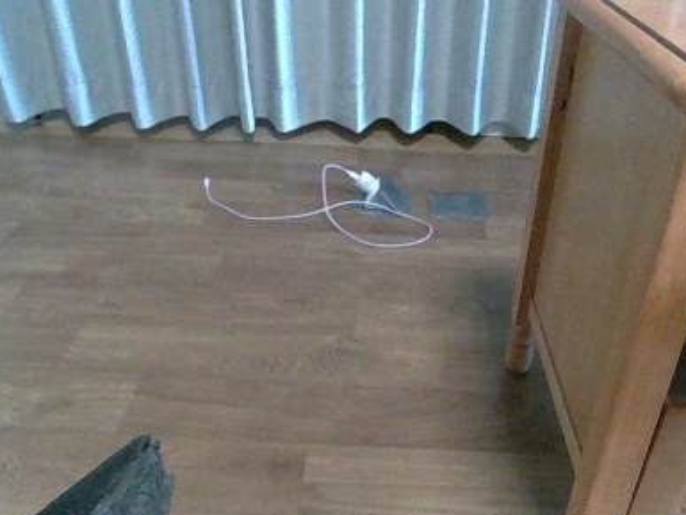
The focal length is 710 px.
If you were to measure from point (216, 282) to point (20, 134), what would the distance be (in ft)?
2.91

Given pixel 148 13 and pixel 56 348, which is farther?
pixel 148 13

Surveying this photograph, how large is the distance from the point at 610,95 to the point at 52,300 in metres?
0.90

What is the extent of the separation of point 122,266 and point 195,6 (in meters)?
0.69

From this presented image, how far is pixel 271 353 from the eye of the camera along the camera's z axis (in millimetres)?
1018

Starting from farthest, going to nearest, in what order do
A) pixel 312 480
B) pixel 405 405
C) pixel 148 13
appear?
1. pixel 148 13
2. pixel 405 405
3. pixel 312 480

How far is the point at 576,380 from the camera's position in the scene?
2.178 ft

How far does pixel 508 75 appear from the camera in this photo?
1694mm

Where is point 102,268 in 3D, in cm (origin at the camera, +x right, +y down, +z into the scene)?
(-40.5, 2.0, 122.7)

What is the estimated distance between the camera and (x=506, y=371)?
98.0 cm

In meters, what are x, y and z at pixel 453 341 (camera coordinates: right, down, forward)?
(0.165, 0.125, 1.045)

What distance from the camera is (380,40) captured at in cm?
167.1

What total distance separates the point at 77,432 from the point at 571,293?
0.61 metres

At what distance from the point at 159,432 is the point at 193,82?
1.03 metres

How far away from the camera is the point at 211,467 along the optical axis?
2.697 ft

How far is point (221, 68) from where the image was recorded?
1.70 meters

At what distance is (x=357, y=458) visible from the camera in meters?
0.83

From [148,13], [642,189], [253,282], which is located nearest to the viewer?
[642,189]

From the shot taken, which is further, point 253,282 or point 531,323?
point 253,282

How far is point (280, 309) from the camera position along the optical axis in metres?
1.12

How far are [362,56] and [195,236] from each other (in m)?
0.62

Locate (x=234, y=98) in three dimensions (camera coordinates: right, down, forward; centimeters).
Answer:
(-25.4, -37.1, 173.8)
